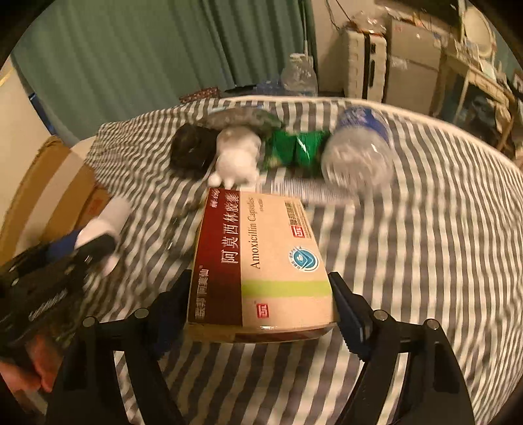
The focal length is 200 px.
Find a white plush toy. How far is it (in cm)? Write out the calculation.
Pixel: (237, 157)
Opposite edges: (215, 154), (259, 161)
Size in pixels = √((259 - 215)² + (161 - 154)²) = 45 px
True size ≈ 4.7 cm
Depth = focal length · true size / size in pixels = 200 · 4.7 / 45 = 20.9 cm
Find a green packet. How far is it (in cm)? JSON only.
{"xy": [294, 147], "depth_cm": 19.2}
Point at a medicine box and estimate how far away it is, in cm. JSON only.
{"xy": [261, 262], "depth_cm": 10.1}
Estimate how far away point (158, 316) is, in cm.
6.7
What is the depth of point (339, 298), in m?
0.087
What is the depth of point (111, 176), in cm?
28.6
